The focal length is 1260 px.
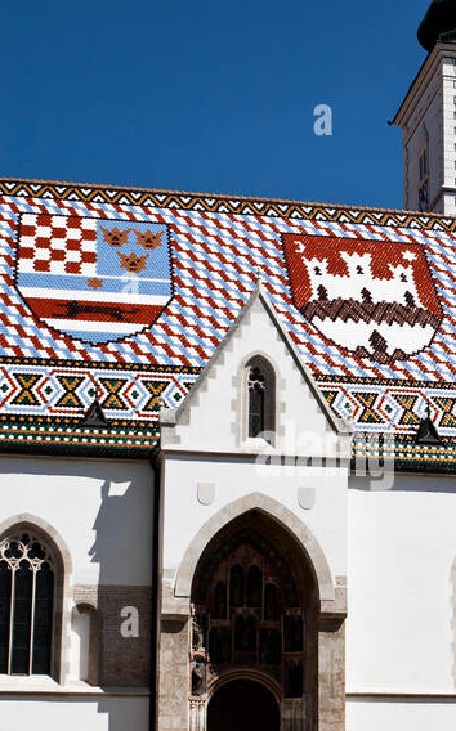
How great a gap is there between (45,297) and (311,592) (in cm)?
988

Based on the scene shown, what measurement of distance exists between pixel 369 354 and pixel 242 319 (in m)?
4.34

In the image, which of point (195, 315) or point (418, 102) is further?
point (418, 102)

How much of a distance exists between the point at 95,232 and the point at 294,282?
5.30 m

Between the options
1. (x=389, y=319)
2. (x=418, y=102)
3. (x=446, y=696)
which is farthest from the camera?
(x=418, y=102)

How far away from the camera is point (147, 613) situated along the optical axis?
1080 inches

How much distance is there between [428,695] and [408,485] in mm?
4914

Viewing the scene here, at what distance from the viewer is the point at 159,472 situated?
28208 millimetres

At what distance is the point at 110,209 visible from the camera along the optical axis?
1361 inches

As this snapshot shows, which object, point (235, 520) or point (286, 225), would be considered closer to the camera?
point (235, 520)

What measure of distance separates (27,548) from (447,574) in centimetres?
960

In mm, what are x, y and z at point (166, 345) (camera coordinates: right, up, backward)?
(-1468, 458, -31041)

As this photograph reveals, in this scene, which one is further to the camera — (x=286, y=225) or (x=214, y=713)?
(x=286, y=225)

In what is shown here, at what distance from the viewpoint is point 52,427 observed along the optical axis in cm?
2870

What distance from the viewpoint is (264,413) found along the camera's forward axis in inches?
1138

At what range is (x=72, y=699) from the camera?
26750 millimetres

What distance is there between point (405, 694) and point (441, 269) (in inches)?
491

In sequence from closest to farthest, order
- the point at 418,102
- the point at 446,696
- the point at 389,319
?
the point at 446,696 < the point at 389,319 < the point at 418,102

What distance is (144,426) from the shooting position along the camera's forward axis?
29.1 m

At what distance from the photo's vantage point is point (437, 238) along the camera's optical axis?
118 ft

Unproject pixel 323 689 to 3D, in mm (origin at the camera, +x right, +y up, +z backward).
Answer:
(2077, -7063, -26896)

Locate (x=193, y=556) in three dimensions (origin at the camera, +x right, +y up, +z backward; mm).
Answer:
(-746, -4126, -27072)

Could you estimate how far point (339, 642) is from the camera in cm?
2721
